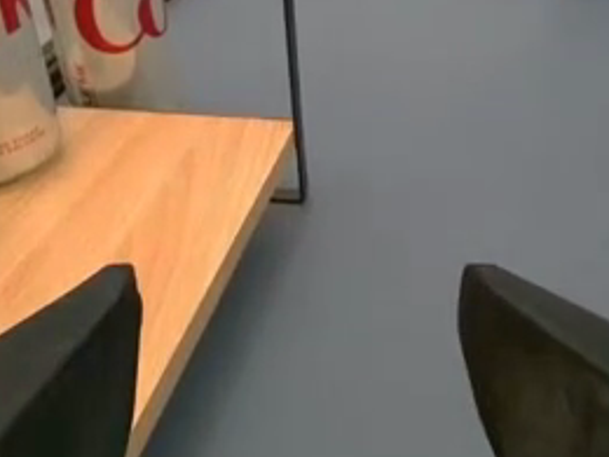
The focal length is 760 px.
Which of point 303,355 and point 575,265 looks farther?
point 575,265

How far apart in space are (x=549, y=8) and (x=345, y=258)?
0.354 m

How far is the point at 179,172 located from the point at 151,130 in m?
0.045

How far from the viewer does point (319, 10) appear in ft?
2.099

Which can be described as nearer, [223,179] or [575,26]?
[223,179]

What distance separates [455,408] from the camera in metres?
0.286

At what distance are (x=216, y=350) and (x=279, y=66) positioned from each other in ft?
0.924

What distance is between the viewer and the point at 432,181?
0.416 metres

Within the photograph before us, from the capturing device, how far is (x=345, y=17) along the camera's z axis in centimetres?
62.5

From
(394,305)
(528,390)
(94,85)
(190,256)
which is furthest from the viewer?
(94,85)

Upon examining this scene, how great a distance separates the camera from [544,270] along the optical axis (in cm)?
35.1

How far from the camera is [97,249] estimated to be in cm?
29.6

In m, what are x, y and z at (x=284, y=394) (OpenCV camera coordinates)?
(-0.009, 0.063, 0.295)

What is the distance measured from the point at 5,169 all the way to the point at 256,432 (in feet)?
0.554

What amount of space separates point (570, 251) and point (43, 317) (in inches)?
12.36

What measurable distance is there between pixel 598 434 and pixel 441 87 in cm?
44.9

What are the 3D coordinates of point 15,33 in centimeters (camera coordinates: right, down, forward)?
(-12.7, -8.5, 31.6)

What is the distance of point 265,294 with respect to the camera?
0.347 m

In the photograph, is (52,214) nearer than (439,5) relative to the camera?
Yes

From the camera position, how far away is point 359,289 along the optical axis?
0.347 metres

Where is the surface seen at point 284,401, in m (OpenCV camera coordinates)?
(-0.008, 0.065, 0.292)

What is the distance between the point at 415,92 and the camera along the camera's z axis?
504mm

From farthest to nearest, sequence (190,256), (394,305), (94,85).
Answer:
1. (94,85)
2. (394,305)
3. (190,256)
